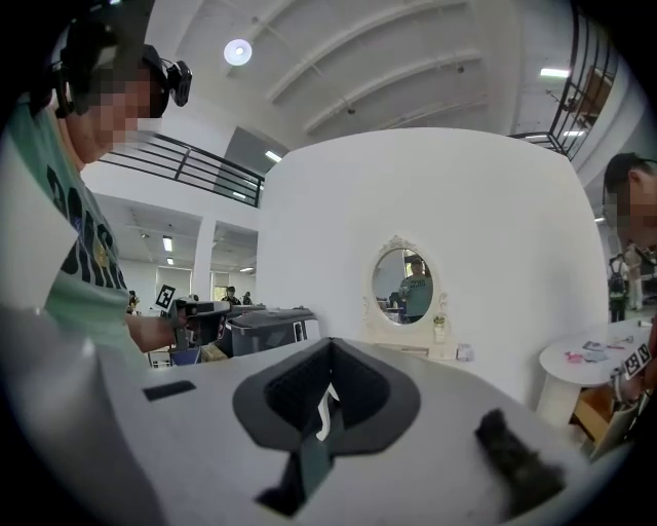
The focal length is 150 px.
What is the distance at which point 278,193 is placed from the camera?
7.852 ft

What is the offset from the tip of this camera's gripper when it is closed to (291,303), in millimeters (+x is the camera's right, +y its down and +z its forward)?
(-517, 428, 1774)

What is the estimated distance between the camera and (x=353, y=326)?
4.258 ft

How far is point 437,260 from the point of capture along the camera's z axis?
0.94 metres

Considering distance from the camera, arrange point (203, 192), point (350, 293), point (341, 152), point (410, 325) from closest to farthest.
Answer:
point (410, 325)
point (350, 293)
point (341, 152)
point (203, 192)

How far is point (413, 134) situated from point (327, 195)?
42.49 inches

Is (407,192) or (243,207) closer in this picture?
(407,192)

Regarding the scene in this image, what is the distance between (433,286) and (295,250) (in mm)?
1554

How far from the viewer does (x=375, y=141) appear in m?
1.35

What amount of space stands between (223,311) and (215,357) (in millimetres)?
1299

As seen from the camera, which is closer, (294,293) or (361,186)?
(361,186)

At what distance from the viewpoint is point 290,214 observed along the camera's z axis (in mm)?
2081

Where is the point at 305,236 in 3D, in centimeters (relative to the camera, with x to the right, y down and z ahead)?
(-32.7, -34.1, 181.6)

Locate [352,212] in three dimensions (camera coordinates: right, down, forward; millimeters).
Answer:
(189, -505, 1420)

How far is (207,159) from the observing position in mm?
2116

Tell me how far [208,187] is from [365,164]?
2.68 m

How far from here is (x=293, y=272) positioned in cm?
190.3

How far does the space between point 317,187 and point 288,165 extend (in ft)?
3.56

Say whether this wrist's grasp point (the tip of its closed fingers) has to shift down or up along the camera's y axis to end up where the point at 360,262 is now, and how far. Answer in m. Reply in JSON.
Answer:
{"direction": "up", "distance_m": 0.077}

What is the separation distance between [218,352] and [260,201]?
2.74 meters

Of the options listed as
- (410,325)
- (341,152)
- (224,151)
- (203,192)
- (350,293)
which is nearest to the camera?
(410,325)

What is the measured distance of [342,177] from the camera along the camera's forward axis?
1557 mm

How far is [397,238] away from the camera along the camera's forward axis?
112.1cm

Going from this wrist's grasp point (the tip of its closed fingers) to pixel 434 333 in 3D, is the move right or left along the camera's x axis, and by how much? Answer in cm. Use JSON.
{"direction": "right", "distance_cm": 67.7}

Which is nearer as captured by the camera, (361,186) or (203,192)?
(361,186)

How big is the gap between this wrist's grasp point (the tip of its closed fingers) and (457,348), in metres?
1.07

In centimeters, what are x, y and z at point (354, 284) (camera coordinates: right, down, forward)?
(19.1, 16.4, 133.5)
